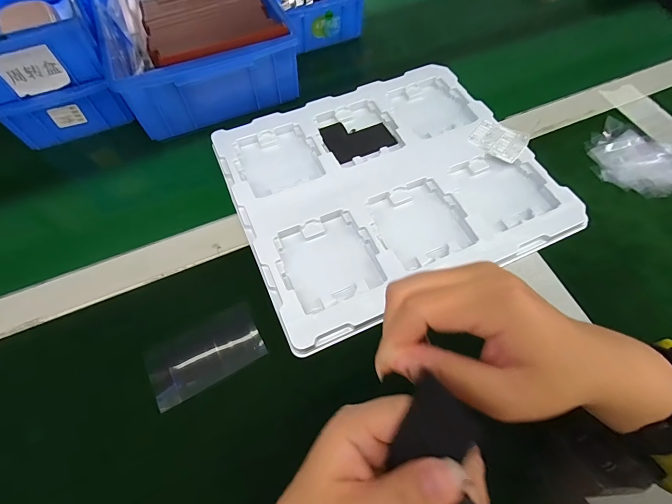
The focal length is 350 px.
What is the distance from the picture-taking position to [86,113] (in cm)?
40.4

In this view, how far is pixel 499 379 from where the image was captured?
15.4cm

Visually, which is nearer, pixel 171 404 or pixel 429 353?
pixel 429 353

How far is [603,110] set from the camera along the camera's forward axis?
1.429 ft

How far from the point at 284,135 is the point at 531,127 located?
0.303 metres

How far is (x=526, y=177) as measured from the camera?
0.382 meters

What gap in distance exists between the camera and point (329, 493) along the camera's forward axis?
160 mm

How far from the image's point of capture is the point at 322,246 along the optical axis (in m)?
0.348

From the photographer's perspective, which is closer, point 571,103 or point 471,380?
point 471,380

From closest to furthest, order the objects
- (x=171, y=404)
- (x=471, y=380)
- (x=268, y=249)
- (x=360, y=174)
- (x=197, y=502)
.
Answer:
(x=471, y=380) < (x=171, y=404) < (x=268, y=249) < (x=360, y=174) < (x=197, y=502)

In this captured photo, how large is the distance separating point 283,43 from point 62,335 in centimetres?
40.3

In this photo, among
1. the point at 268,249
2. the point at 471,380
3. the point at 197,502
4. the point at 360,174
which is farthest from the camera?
the point at 197,502

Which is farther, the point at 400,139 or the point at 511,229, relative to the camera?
the point at 400,139

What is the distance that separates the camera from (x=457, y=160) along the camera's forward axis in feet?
1.264

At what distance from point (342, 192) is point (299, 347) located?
16.6 centimetres

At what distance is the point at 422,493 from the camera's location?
0.139 metres

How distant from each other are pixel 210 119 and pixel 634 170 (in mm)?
498

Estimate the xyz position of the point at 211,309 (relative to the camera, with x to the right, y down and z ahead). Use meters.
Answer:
(-0.197, 0.091, 0.551)

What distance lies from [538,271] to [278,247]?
0.837 ft

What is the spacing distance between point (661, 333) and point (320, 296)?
31.8cm

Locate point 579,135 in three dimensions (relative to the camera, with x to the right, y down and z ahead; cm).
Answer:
(28.6, -13.7, 40.7)

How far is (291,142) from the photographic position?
0.415 m

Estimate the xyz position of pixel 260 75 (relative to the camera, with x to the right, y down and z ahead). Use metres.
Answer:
(-0.088, -0.205, 0.402)
